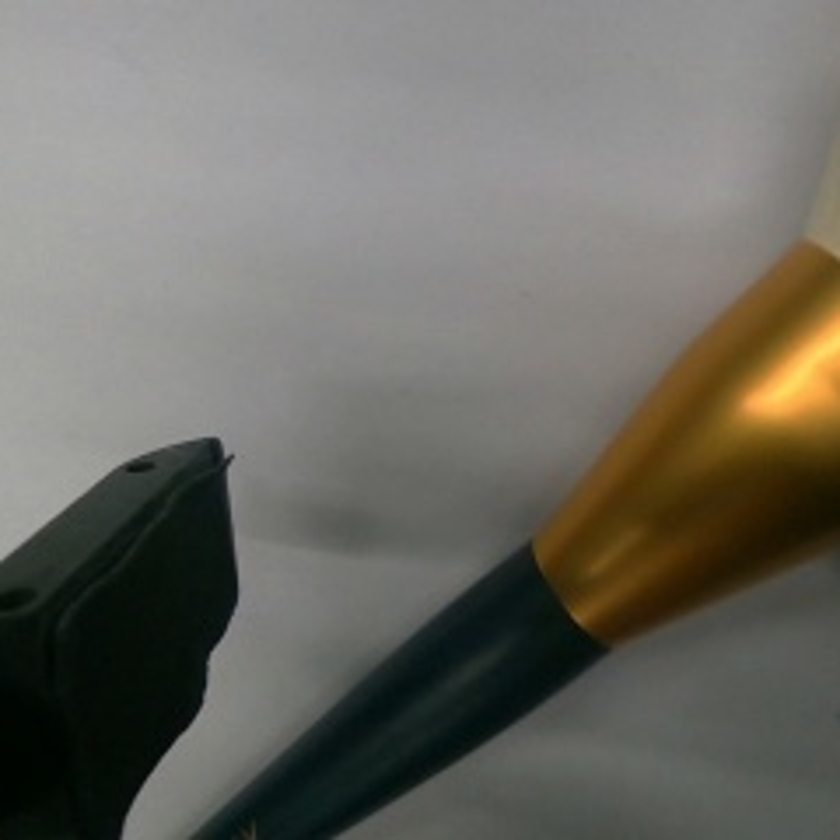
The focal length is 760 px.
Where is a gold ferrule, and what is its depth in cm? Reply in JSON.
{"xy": [810, 414], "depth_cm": 7.9}
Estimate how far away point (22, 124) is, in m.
0.11
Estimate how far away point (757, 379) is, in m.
0.08
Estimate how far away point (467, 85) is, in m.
0.10
